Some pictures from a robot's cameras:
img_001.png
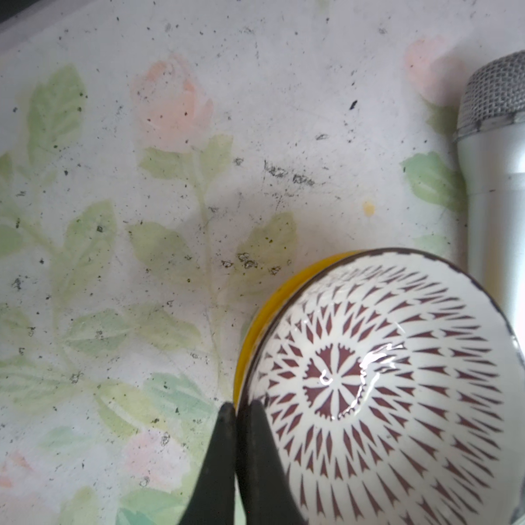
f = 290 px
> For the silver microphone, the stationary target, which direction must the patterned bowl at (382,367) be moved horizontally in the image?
Right.
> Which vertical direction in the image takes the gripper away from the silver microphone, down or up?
Down.
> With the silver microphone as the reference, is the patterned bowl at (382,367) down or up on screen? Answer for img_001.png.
Down.
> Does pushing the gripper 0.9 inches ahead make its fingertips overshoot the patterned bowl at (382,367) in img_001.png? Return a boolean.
False
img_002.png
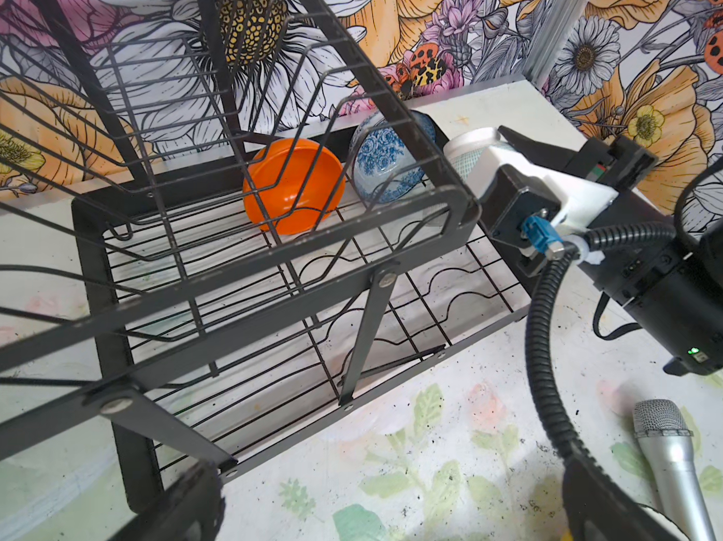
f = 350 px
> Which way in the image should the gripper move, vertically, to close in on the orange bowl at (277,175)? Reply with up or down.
Up.
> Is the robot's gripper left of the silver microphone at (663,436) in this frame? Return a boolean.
True
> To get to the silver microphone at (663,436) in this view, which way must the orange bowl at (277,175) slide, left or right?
Right.
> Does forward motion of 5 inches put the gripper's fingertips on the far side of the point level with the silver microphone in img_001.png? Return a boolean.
True
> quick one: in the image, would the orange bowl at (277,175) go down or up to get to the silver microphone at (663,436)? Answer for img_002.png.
Down.
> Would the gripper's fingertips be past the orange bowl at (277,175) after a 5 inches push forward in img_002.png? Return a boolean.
False
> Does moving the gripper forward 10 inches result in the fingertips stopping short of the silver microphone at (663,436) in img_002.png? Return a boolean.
False
